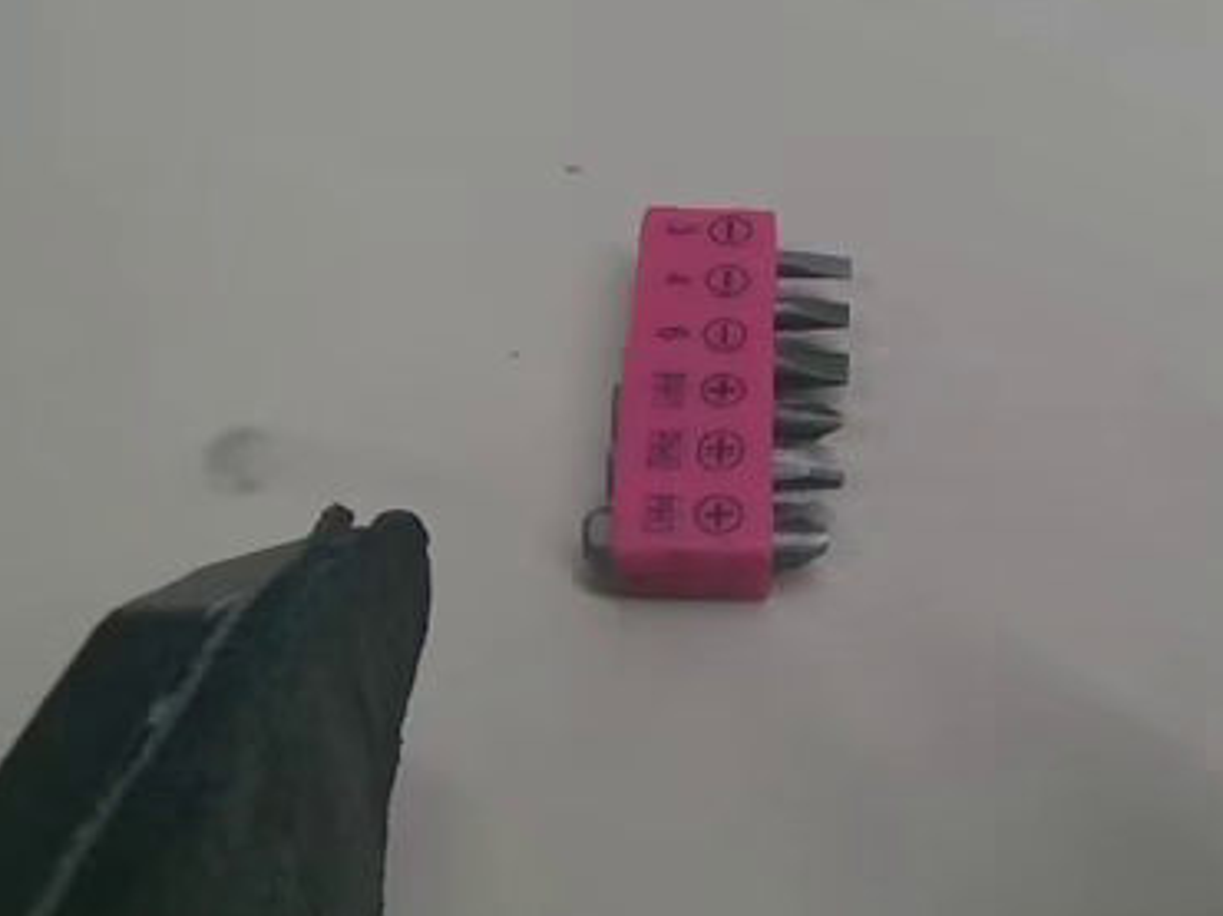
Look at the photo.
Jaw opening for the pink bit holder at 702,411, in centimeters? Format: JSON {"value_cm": 2.5}
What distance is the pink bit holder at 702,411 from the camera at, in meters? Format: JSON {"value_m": 0.136}
